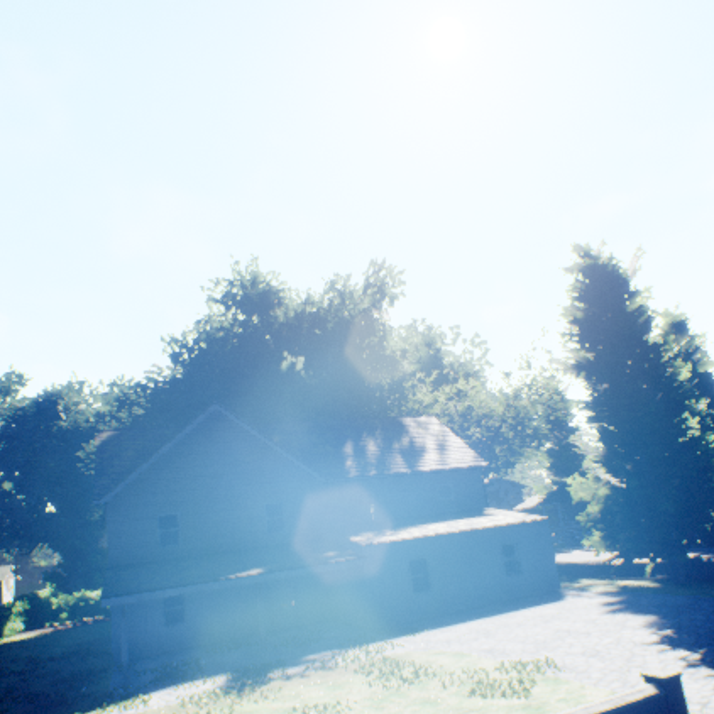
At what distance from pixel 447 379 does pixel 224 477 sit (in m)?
44.6

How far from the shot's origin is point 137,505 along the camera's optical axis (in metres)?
24.4

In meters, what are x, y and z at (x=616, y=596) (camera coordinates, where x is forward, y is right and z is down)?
(21.00, 10.69, 9.95)

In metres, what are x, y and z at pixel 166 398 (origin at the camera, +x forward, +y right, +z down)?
(41.67, -14.60, 3.52)

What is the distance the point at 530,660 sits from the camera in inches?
525

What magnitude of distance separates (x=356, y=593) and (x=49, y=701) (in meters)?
11.9

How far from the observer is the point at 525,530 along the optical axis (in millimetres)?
25622

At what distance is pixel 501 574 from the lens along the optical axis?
79.8ft

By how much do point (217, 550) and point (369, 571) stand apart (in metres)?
7.69

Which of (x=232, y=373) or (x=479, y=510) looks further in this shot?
(x=232, y=373)

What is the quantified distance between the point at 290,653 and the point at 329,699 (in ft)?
22.0

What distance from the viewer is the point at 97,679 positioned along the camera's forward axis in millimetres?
18644

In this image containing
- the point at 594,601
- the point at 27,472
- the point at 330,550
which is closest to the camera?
the point at 594,601

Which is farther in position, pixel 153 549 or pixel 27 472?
pixel 27 472

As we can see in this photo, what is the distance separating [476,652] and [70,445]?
188 feet

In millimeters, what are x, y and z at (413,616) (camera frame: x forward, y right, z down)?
(22086, 2444, 11342)

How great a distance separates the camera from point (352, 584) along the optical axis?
2324 cm

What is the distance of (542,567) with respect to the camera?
82.8 ft

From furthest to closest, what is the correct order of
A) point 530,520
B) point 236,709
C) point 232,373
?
point 232,373 → point 530,520 → point 236,709

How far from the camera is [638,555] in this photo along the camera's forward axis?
853 inches

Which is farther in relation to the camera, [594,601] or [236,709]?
[594,601]

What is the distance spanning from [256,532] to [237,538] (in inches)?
37.4

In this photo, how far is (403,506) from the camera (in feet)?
95.4
